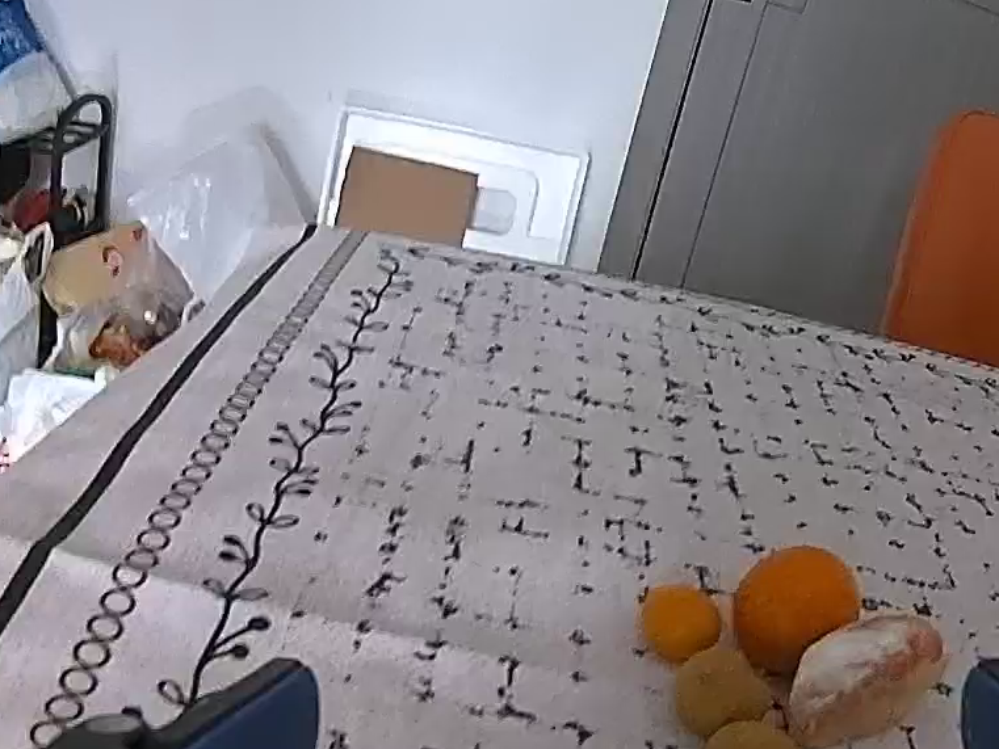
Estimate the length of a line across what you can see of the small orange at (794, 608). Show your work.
True span: about 3.1 cm
Endpoints: (757, 563), (819, 638)
Span in the image = sqrt((819 - 757)^2 + (638 - 563)^2) = 97 px
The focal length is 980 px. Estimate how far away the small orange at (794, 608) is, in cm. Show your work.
Depth = focal length * true span / span in the image = 980 * 3.1 / 97 = 31.3 cm
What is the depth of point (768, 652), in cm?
30.4
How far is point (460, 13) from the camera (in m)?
1.601
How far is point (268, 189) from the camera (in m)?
1.524
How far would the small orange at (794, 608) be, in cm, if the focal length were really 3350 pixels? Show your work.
Depth = focal length * true span / span in the image = 3350 * 3.1 / 97 = 107.1 cm
